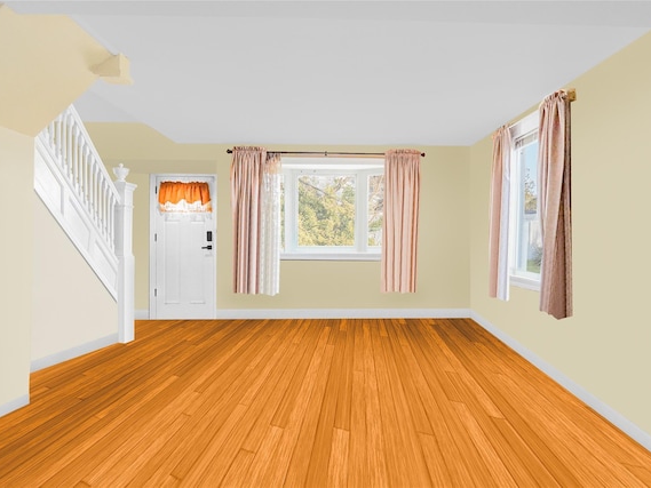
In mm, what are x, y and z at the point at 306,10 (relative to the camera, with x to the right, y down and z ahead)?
(-87, -1069, 1583)

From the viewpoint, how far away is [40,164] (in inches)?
111

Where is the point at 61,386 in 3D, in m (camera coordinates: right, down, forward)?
(-1.93, 1.05, 2.60)

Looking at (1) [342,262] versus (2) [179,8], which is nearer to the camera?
(2) [179,8]

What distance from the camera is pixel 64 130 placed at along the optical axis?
10.0ft

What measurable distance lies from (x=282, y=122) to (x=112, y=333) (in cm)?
281

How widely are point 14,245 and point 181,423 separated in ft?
4.90

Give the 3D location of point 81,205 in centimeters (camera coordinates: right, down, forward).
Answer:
(-219, -35, 319)

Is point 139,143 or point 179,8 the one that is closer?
point 179,8

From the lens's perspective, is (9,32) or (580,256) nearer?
(9,32)

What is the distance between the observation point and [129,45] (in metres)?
2.23

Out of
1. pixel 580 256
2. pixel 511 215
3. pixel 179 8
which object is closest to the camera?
pixel 179 8

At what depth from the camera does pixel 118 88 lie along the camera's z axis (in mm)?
2889

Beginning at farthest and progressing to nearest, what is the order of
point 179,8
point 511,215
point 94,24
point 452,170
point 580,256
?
point 452,170 → point 511,215 → point 580,256 → point 94,24 → point 179,8

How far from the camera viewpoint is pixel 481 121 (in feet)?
11.8

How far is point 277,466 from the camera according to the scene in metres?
1.66

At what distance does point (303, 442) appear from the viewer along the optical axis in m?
1.85

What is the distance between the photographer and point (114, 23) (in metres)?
2.00

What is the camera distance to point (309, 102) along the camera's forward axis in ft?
10.2

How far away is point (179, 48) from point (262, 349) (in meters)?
2.62

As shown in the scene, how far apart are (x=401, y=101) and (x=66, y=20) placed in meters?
2.35

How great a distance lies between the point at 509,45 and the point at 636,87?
0.77m

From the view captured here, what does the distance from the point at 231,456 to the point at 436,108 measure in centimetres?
315
